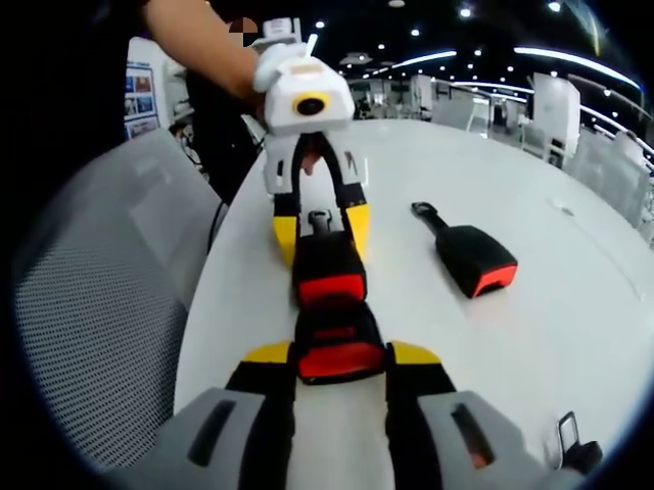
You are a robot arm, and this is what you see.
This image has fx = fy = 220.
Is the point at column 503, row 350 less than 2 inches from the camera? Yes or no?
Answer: no
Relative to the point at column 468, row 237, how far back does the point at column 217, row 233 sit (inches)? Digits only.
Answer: 4.3
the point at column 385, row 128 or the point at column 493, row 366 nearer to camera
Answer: point at column 493, row 366
